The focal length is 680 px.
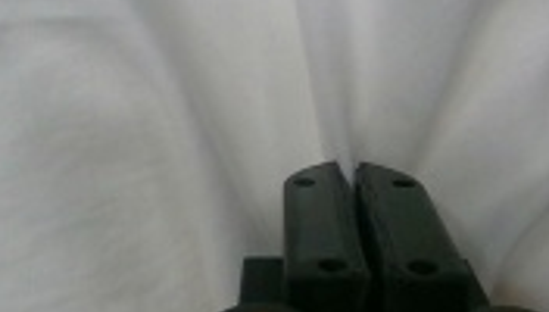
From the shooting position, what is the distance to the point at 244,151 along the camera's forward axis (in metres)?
0.145

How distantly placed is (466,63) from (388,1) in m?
0.020

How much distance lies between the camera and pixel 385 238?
0.085 meters

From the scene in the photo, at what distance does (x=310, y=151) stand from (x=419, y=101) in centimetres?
2.5

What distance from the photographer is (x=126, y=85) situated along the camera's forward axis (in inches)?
5.83

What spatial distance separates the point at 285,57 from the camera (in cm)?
14.4

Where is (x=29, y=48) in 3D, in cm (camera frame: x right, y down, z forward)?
(-5.5, -2.4, 15.5)

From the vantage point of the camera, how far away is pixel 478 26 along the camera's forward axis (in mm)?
139

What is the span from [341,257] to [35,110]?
0.094m

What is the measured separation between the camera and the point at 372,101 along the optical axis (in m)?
0.136

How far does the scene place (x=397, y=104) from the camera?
135mm

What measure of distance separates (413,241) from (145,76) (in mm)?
82

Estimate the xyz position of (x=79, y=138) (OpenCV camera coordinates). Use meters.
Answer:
(-0.042, -0.004, 0.147)

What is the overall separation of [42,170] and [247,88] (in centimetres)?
4.8

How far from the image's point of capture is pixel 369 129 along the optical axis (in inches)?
5.37

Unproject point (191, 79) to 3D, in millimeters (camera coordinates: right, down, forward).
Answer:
(-18, -16, 148)

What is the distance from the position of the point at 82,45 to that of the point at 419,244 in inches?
3.92

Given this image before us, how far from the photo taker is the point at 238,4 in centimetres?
15.2
